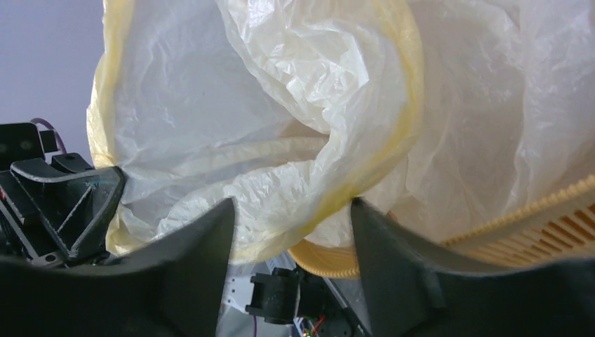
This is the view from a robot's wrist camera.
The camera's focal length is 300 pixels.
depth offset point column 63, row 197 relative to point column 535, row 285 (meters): 0.204
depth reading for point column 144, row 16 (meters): 0.202
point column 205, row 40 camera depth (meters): 0.212
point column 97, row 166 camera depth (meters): 0.219
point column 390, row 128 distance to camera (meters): 0.120
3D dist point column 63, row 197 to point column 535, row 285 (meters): 0.298
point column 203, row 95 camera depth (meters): 0.219
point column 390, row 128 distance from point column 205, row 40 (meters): 0.155
